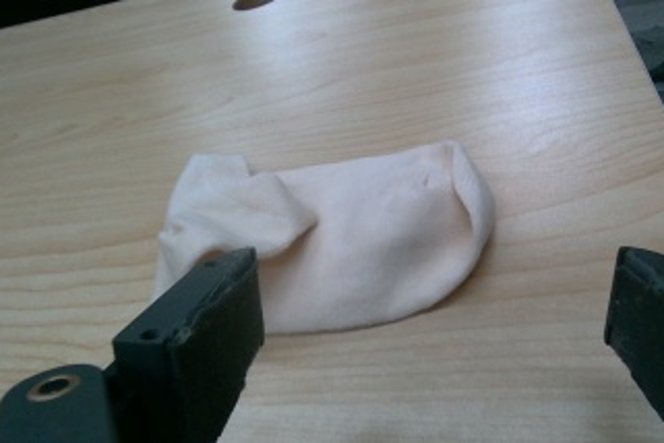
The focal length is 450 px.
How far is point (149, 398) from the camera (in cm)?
6.6
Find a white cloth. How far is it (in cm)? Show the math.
Location: (367, 228)
Opposite edges: (161, 249), (492, 230)
Size in the image = sqrt((492 - 161)**2 + (249 - 230)**2) = 332 px
Physical size ~ 11.8 cm
Depth = focal length * physical size / size in the image = 450 * 11.8 / 332 = 16.0 cm
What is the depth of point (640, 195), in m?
0.151
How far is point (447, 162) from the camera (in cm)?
17.3
